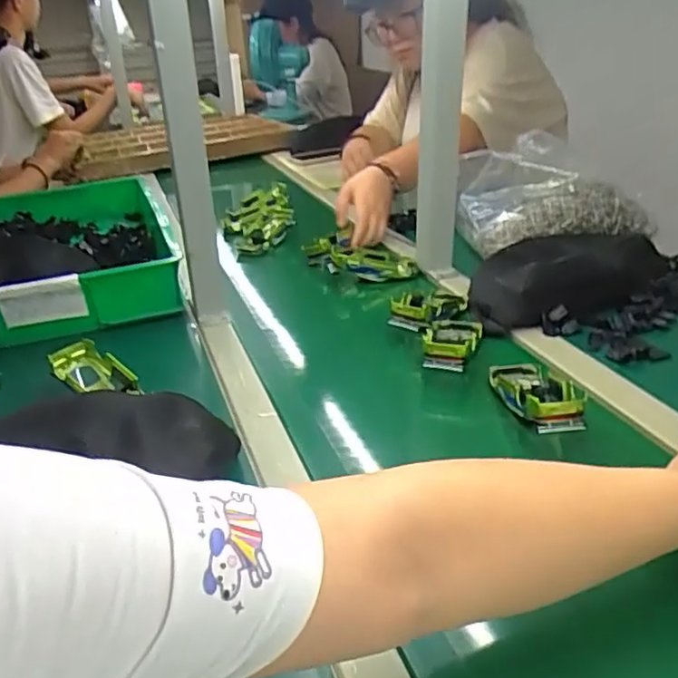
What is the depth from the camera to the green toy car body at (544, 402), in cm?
61.4
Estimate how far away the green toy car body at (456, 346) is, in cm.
71.5
